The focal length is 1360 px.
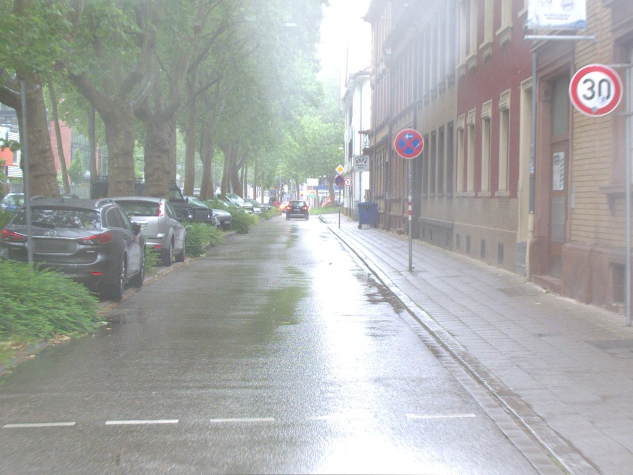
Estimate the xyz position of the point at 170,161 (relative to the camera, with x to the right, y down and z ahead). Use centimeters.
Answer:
(-480, -248, 4439)

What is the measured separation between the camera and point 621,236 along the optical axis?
17.7m

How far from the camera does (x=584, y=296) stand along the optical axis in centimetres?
1917

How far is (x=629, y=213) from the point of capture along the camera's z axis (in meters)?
17.1

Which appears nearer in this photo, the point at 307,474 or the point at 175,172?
the point at 307,474

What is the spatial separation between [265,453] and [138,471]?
3.05 feet

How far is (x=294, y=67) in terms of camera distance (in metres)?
62.8

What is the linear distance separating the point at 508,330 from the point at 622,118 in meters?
2.78

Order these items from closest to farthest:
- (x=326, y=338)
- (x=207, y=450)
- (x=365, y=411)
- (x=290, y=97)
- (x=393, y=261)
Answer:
(x=207, y=450), (x=365, y=411), (x=326, y=338), (x=393, y=261), (x=290, y=97)

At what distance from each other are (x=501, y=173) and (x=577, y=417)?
20.3 meters

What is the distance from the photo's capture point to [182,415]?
1020cm

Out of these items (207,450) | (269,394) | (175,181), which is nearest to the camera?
(207,450)

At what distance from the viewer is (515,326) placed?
650 inches

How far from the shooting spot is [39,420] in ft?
33.5

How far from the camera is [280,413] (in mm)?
10288

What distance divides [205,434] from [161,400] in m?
1.63

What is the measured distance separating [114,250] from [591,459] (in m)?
11.9

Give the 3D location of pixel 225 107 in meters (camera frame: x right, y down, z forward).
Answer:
(-4.80, -6.83, 71.66)

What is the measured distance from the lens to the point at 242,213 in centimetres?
6150

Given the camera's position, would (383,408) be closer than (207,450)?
No

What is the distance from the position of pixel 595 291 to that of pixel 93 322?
22.8 feet

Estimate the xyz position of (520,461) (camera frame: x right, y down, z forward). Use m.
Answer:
(1.28, 1.39, 8.48)

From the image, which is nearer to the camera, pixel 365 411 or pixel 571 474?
pixel 571 474
